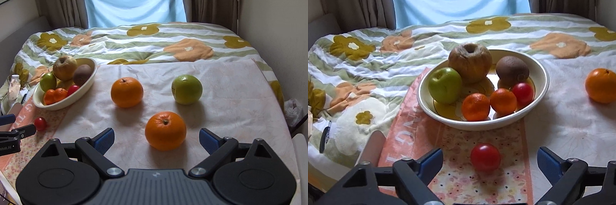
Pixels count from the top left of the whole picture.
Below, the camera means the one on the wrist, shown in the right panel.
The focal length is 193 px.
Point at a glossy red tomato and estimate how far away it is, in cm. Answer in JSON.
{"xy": [485, 157], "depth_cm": 19.6}
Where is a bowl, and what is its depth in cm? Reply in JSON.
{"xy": [542, 80], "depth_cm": 27.8}
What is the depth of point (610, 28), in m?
1.13
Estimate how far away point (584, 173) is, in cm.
8.6
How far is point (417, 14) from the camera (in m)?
1.40
